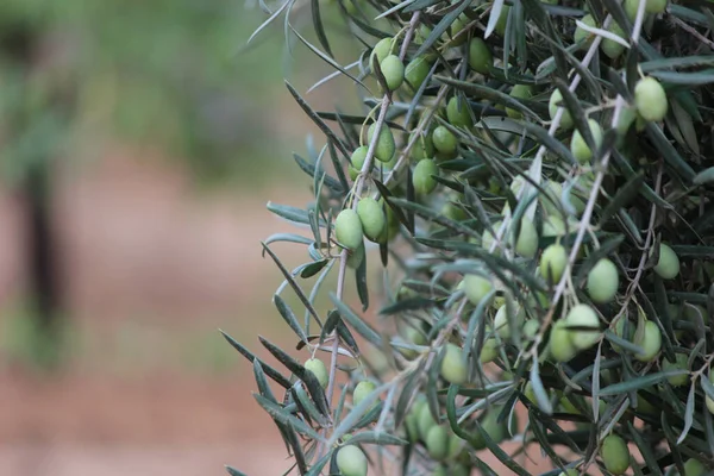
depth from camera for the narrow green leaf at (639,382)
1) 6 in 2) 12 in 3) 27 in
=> 3)
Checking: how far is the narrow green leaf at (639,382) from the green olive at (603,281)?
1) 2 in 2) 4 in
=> 2)
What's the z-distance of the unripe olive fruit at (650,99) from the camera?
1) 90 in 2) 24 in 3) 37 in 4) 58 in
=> 2)
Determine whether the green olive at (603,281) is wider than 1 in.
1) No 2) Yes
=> 1)
